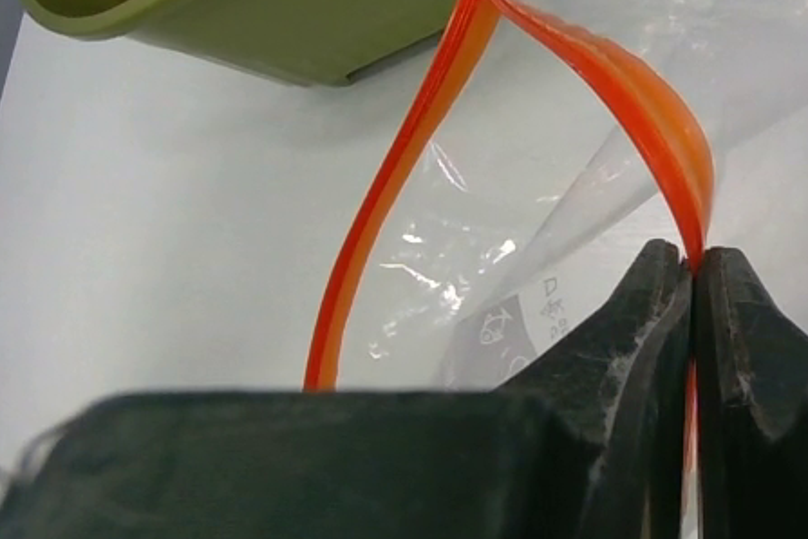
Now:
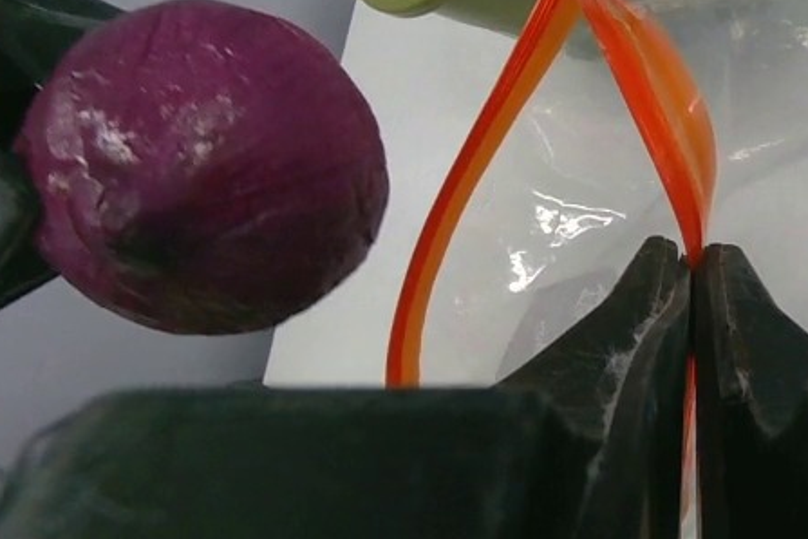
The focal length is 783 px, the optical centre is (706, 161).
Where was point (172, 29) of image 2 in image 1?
moved
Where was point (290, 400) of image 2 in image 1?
on the gripper
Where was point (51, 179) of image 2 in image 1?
out of view
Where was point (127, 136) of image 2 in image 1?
out of view
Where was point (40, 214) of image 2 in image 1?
moved
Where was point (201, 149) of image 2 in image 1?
out of view
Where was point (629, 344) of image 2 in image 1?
on the gripper
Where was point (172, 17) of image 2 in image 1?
out of view
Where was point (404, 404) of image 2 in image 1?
on the gripper
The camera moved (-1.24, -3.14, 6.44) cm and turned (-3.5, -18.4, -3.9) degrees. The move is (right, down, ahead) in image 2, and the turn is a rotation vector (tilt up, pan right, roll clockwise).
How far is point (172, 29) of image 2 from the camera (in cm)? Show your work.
Match in image 1: it moved, so can't triangulate
Depth by eye ≈ 16.3 cm
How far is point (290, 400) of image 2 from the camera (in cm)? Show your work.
Match in image 1: it moves with the camera, so can't triangulate
Depth by eye ≈ 3.4 cm
